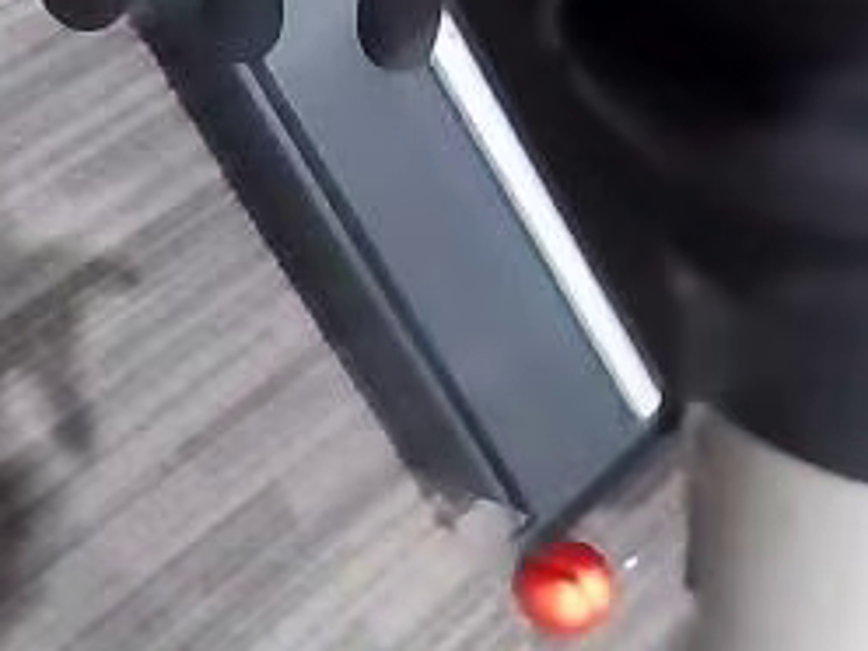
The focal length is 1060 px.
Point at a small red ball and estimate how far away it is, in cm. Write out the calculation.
Location: (565, 586)
Edge pixels: (516, 588), (614, 588)
Size in the image = 614 − 516 = 98 px
Physical size ≈ 6.2 cm
Depth = focal length × physical size ÷ size in the image = 1060 × 6.2 ÷ 98 = 67.1 cm
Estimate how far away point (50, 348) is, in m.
0.612
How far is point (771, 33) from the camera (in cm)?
7.2
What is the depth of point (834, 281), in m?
0.076
